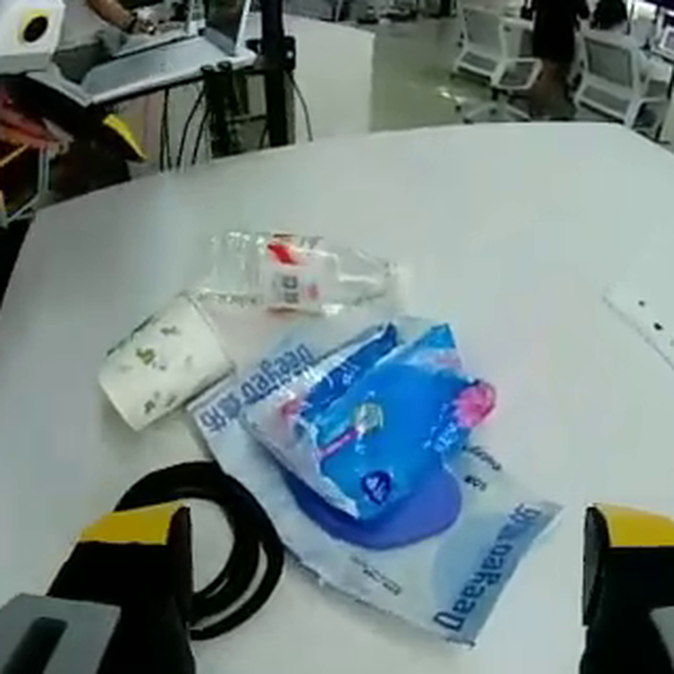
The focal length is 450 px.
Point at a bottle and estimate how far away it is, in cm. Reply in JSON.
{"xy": [263, 271], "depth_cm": 32.7}
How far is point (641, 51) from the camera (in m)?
1.936
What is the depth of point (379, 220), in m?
0.472
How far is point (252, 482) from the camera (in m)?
0.235
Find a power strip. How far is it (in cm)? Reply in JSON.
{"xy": [653, 324], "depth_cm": 36.5}
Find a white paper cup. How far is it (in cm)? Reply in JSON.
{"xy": [170, 358], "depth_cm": 24.7}
